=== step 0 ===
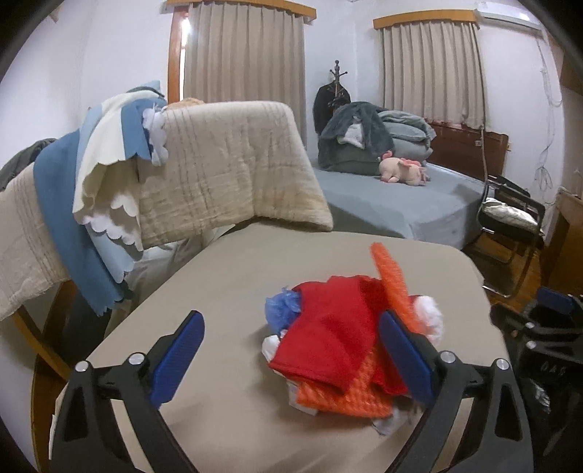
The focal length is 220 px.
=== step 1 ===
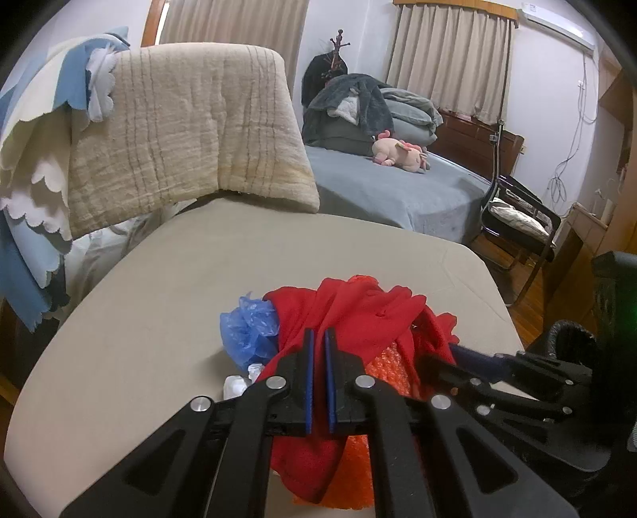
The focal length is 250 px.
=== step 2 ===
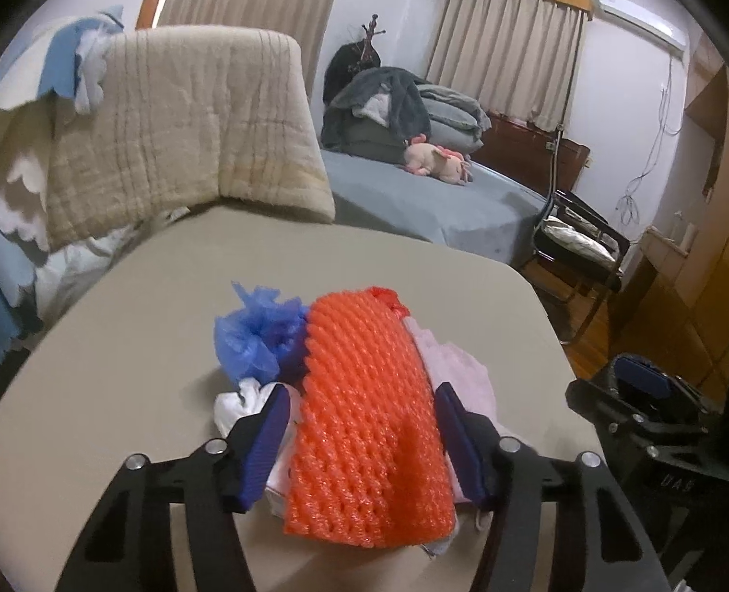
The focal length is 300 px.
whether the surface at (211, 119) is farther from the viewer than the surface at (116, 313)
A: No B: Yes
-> B
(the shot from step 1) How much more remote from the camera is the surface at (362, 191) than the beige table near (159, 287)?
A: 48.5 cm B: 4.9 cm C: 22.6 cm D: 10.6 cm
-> A
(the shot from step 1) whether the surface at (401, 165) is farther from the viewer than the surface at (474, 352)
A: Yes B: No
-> A
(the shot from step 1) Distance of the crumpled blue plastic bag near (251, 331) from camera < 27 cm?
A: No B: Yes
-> B
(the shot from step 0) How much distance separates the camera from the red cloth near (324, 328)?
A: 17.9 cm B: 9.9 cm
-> A
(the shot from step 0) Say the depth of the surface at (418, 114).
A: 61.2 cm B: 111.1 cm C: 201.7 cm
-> C
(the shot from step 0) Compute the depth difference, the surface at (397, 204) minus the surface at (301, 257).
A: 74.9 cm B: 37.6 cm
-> B
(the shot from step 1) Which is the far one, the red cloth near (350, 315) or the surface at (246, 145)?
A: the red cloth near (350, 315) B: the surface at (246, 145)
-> B
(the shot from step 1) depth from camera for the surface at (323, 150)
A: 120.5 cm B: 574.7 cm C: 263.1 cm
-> A
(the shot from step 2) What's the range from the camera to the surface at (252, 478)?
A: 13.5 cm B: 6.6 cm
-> B
